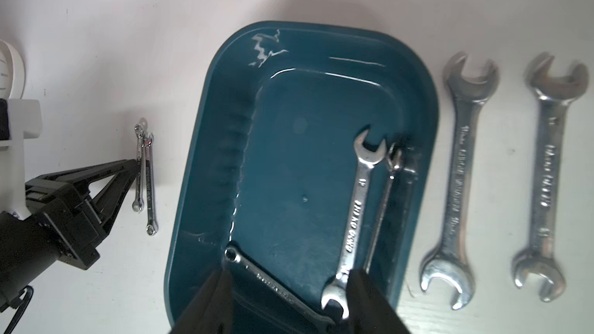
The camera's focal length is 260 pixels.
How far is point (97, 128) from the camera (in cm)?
34.8
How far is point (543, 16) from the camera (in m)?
0.183
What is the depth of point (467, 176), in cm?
19.3
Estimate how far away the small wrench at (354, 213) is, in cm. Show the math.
True size ≈ 12.2 cm
Edge pixels: (334, 300), (369, 150)
Size in the image = sqrt((369 - 334)^2 + (300 - 150)^2) = 154 px
Depth = focal length * true size / size in the image = 260 * 12.2 / 154 = 20.6 cm
